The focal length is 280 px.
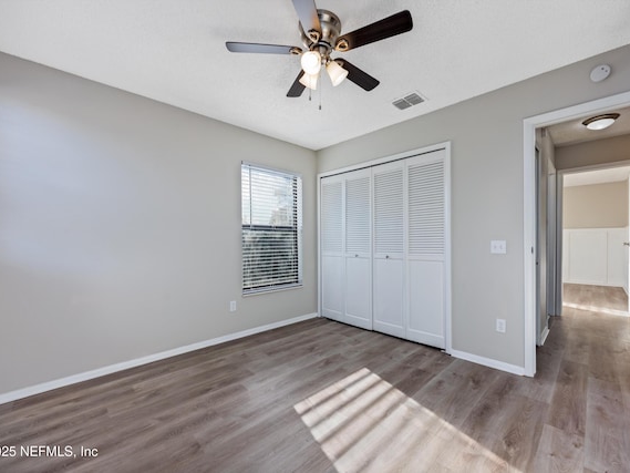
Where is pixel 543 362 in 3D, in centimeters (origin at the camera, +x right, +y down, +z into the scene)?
(216, 119, 255)

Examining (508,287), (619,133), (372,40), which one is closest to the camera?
(372,40)

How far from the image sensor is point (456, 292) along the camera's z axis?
2801 millimetres

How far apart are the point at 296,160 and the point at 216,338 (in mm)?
2578

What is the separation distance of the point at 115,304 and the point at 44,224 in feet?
2.77

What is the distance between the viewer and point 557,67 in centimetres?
217

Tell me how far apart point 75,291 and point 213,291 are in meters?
1.18

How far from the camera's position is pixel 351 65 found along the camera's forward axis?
184 centimetres

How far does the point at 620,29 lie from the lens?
5.76 ft

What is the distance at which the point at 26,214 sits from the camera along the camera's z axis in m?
2.30

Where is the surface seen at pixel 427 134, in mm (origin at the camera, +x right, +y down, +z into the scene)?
(1260, -1130, 3049)

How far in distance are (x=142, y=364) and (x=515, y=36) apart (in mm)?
4098

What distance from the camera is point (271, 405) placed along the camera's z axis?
206cm

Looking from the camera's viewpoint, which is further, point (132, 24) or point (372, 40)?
point (132, 24)

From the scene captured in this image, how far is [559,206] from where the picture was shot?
156 inches

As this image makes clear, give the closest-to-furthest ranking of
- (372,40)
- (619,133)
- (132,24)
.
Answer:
(372,40) → (132,24) → (619,133)

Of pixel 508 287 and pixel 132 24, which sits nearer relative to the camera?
pixel 132 24

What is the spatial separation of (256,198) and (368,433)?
2.82 m

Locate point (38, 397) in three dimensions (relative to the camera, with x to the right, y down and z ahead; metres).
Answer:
(-2.11, 1.23, 2.29)

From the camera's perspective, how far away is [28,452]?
1712 mm

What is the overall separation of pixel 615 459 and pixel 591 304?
444cm

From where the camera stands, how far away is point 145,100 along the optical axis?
9.34 feet

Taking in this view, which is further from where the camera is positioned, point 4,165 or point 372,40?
point 4,165
